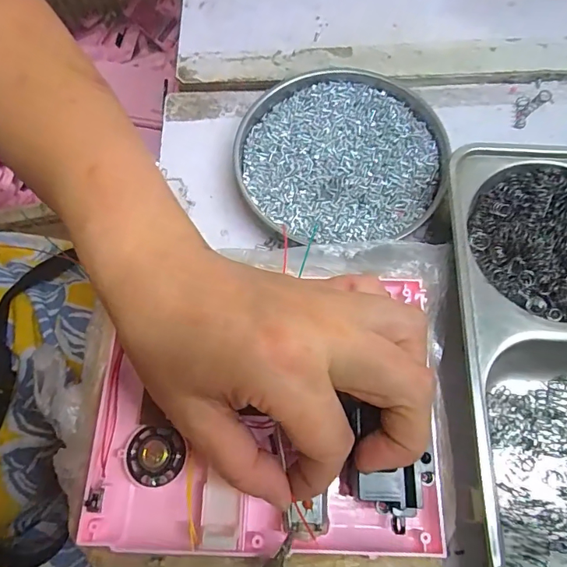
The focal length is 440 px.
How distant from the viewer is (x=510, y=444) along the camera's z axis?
0.23 meters

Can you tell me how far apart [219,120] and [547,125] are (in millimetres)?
236

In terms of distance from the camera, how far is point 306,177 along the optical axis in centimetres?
29.8

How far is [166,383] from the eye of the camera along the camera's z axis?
17.0 centimetres

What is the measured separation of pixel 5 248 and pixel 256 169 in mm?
215

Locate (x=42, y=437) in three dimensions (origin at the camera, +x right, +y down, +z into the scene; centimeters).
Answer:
(-16.1, 10.3, 29.6)

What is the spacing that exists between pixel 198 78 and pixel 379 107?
0.442 ft

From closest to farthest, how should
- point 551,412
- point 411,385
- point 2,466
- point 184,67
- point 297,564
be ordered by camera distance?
point 411,385, point 297,564, point 551,412, point 2,466, point 184,67

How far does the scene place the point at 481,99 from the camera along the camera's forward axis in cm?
32.6

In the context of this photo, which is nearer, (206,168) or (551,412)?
(551,412)

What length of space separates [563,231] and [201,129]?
0.25 meters

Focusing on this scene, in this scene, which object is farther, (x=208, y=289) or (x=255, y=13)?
(x=255, y=13)

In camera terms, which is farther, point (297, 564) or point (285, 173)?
point (285, 173)

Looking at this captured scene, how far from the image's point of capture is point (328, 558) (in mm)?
195

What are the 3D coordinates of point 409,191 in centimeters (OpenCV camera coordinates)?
(8.1, -5.9, 28.6)

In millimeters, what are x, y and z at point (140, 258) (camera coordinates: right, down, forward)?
(-57, -10, 177)

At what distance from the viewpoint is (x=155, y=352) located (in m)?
0.17

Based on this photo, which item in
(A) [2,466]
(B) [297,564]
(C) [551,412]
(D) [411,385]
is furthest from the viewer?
(A) [2,466]

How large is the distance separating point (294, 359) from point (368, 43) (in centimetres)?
28.7

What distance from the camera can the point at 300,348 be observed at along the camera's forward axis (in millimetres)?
153

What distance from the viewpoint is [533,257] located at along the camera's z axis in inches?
9.54

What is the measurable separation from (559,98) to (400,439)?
0.29m

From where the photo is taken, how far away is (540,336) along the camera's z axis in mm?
228
